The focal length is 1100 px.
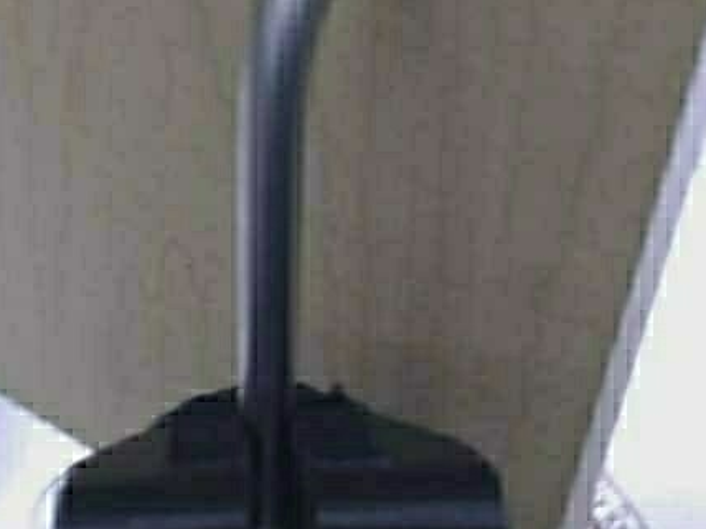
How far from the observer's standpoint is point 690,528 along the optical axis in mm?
628

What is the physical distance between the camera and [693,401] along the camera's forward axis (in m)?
0.715

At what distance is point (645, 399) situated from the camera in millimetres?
713

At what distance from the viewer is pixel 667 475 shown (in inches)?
26.00

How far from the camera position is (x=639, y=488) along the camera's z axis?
0.649 m

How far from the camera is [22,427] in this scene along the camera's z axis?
2.152ft
